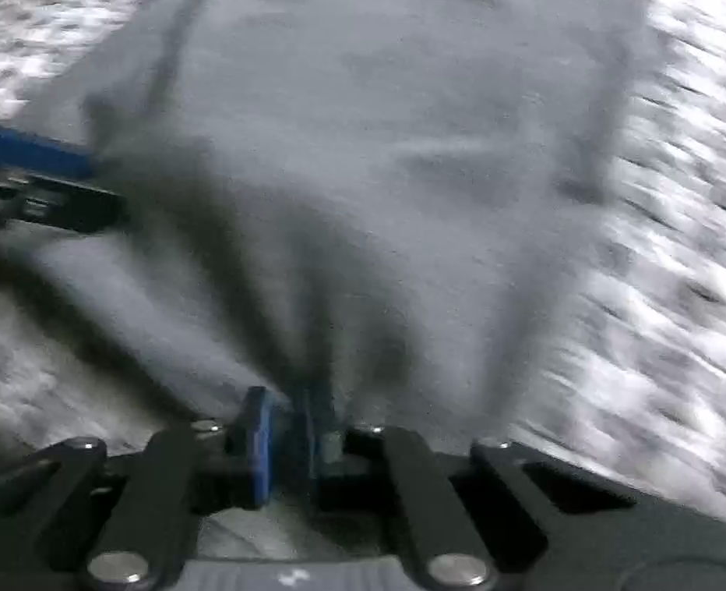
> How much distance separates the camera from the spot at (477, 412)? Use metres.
Somewhere near 0.168 metres.
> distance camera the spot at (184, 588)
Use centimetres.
It's 5.4 centimetres away.
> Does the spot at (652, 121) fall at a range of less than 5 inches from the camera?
no
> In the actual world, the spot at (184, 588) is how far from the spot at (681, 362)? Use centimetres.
Just about 17.9 centimetres.
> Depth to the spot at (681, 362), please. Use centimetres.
I'd say 17.8 centimetres.
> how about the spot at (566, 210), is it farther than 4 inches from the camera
yes
